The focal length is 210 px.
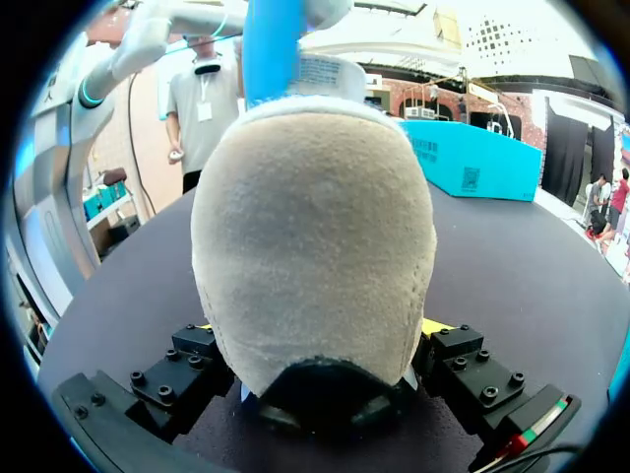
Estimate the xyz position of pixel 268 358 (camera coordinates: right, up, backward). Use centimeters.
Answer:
(-1.7, -3.3, -5.1)

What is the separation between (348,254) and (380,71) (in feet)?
25.136

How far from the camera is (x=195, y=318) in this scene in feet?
0.436

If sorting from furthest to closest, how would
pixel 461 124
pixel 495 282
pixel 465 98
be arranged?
pixel 465 98
pixel 461 124
pixel 495 282

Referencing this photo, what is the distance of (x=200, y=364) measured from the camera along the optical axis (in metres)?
0.057

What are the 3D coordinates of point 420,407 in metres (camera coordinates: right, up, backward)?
(0.048, -0.086, -0.075)

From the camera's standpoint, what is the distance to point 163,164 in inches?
79.85

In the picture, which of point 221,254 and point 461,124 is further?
point 461,124

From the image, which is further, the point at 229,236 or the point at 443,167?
the point at 443,167

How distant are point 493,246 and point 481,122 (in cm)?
666.4

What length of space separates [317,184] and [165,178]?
3.267m

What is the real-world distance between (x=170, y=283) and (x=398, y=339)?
0.219 m

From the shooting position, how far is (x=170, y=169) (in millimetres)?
2200

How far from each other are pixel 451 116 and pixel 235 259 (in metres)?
7.795

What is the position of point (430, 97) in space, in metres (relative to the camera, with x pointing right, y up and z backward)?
(3.406, 4.851, -5.045)

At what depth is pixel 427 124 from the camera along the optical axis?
1.217ft

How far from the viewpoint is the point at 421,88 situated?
5.000 meters

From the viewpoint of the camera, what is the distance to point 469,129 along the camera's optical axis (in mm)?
262

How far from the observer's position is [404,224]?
50 millimetres

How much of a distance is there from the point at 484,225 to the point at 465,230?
49mm

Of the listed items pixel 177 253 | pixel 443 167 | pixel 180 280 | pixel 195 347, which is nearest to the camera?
pixel 195 347

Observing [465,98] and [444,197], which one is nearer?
[444,197]

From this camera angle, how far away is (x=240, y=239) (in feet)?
0.156
